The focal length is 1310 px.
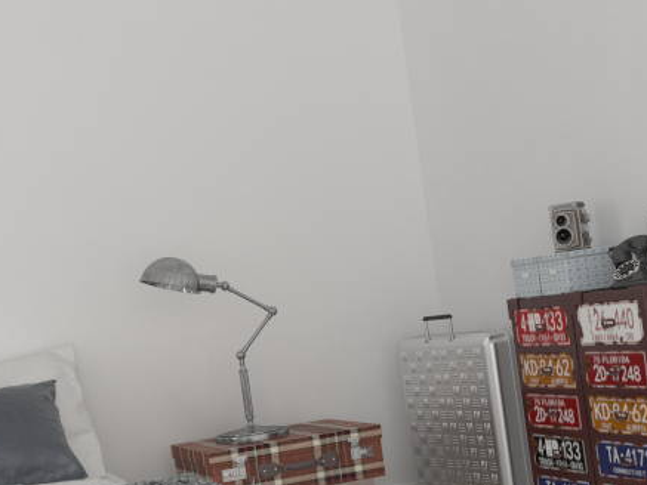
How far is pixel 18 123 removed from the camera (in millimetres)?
5027

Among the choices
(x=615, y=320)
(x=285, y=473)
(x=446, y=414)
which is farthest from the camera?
(x=446, y=414)

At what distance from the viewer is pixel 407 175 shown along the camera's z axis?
561 centimetres

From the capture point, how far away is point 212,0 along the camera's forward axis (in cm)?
536

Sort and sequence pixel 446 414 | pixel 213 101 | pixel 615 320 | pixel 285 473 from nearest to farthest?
pixel 615 320 → pixel 285 473 → pixel 446 414 → pixel 213 101

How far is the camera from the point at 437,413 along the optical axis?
198 inches

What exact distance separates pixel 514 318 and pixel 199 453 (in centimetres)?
117

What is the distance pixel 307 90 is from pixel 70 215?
112 centimetres

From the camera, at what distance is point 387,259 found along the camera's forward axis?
5.54 metres

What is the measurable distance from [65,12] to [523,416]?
2.33m

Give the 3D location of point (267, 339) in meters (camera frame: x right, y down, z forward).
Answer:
(-0.23, 0.39, 5.32)

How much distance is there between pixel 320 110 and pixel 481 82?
2.39 feet

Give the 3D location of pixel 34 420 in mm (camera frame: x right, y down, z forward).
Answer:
(-974, 602, 4348)

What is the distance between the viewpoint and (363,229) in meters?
5.51

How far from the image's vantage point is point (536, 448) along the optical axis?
444cm

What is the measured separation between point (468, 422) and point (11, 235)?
186 cm

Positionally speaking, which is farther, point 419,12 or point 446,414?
point 419,12

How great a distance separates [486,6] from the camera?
5.00 m

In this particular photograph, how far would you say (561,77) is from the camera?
460 centimetres

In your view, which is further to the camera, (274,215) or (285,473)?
(274,215)

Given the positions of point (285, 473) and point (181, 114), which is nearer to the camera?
point (285, 473)

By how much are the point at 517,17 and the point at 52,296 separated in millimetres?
1998

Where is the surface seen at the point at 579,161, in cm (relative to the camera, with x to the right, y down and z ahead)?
(85, -26, 455)
